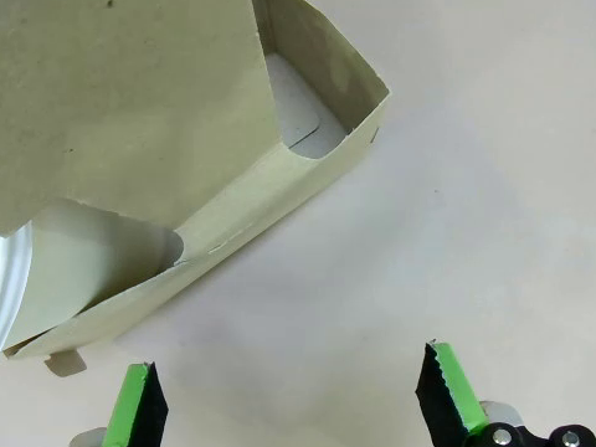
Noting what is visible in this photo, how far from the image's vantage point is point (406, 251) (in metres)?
0.24

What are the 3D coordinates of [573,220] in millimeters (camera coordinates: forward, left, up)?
(233, -163, 4)

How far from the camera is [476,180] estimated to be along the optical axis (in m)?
0.24

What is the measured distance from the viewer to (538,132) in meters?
0.24

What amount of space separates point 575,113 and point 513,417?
0.22m

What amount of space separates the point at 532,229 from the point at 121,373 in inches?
9.89

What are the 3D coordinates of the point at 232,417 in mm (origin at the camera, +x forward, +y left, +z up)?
(231, 35, -107)

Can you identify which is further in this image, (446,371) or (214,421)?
(214,421)

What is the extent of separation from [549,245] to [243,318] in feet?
0.59

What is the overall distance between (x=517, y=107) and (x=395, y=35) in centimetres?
8.4

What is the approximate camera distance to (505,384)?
0.735 ft

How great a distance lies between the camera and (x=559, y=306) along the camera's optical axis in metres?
0.23

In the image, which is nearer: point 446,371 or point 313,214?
point 446,371

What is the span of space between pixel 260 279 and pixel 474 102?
0.16 meters

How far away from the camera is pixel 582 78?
0.24 metres

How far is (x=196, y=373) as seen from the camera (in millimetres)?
236

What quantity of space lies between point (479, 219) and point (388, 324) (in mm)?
77

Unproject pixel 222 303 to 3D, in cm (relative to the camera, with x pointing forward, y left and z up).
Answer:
(24.0, 4.1, -4.3)

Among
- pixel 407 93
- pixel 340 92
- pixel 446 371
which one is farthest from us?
pixel 407 93

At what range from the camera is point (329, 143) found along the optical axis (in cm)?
24.6

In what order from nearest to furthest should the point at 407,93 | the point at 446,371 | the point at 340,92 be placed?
the point at 446,371
the point at 340,92
the point at 407,93

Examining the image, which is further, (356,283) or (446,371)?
(356,283)

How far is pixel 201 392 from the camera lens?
23.4 cm
